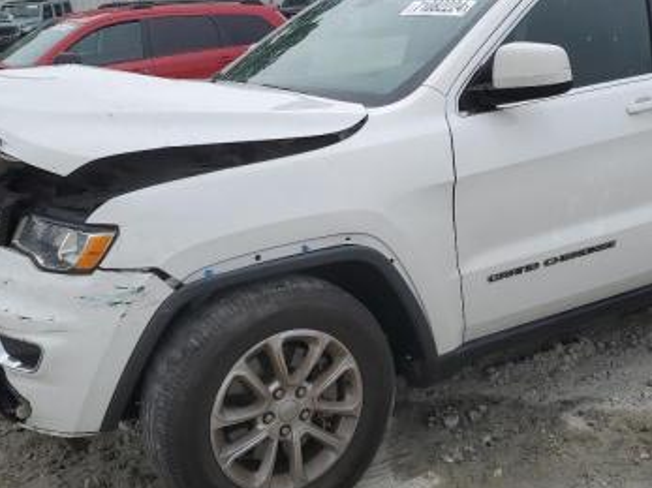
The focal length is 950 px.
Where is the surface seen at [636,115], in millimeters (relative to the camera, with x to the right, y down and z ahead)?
(1178, -490, 3524)

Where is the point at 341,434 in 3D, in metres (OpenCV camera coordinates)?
(0.05, 0.62, 3.12)

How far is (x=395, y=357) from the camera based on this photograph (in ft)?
11.1

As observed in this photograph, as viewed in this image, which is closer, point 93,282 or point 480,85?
point 93,282

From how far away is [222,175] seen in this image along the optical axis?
2829mm

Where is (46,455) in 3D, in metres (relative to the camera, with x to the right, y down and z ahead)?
(-1.06, 0.81, 3.76)

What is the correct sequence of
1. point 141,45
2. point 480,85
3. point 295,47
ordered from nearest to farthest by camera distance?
point 480,85 → point 295,47 → point 141,45

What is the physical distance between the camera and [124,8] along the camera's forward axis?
33.2ft

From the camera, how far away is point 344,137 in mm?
3034

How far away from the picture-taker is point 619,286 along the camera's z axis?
364cm

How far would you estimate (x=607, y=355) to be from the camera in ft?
13.9

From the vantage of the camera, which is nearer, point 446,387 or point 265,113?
point 265,113

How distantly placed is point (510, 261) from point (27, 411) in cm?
163

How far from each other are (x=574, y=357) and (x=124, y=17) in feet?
22.8

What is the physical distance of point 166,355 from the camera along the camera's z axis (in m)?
2.83

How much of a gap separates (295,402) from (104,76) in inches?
54.3

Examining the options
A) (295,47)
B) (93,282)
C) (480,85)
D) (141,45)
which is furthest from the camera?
(141,45)

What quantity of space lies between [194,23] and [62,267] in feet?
25.5

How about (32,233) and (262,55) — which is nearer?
(32,233)

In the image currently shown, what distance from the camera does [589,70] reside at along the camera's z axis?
3.52 m

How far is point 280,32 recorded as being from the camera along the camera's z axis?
14.3 feet

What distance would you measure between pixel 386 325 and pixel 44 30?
7.80 meters

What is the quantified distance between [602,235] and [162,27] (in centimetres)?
730
